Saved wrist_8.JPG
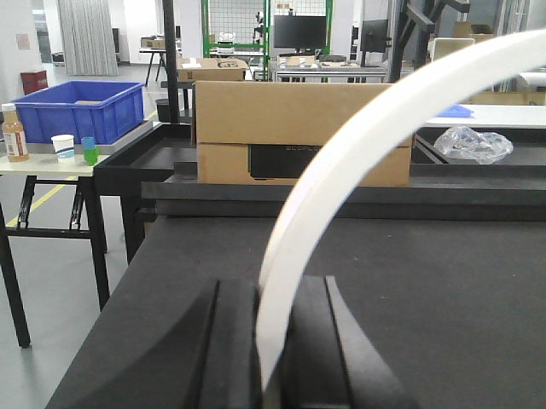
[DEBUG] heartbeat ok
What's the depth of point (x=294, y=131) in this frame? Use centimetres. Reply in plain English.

From where the picture was taken, point (x=294, y=131) is about 90.3 cm away.

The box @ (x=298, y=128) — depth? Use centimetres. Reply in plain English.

From the lens, the box @ (x=298, y=128) is about 90.1 cm away.

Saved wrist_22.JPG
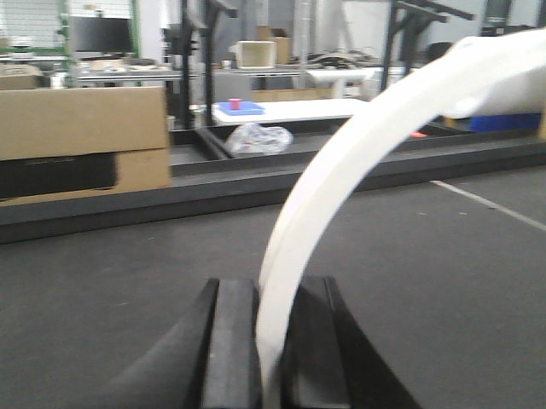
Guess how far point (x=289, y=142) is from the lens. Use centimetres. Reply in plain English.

From the look of it, point (x=289, y=142) is 166.9 cm from the camera.

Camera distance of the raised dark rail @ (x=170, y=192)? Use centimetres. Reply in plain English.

From where the picture was taken, the raised dark rail @ (x=170, y=192) is about 95.2 cm away.

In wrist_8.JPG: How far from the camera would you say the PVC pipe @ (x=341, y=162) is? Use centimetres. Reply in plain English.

The PVC pipe @ (x=341, y=162) appears at a camera distance of 8.4 cm.

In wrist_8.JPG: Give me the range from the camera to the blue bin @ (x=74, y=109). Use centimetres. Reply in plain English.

From the lens, the blue bin @ (x=74, y=109) is about 145.7 cm away.

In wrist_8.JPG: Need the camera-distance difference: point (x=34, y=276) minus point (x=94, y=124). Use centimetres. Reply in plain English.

Compared with point (x=94, y=124), point (x=34, y=276) is farther from the lens by 57.7 cm.

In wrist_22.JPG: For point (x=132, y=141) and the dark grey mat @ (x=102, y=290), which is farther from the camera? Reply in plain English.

Of the two, point (x=132, y=141) and the dark grey mat @ (x=102, y=290), the farther is point (x=132, y=141).

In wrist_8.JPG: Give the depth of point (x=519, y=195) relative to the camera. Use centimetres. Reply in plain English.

The distance between the lens and point (x=519, y=195) is 91.8 cm.

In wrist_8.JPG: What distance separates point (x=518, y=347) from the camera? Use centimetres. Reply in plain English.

The distance between the camera and point (x=518, y=347) comes out to 57.7 cm.

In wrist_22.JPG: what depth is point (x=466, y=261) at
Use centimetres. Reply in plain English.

The estimated depth of point (x=466, y=261) from the camera is 82.0 cm.

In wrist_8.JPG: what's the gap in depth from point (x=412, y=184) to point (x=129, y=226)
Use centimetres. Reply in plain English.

The range offset of point (x=129, y=226) beyond point (x=412, y=184) is 37.5 cm.

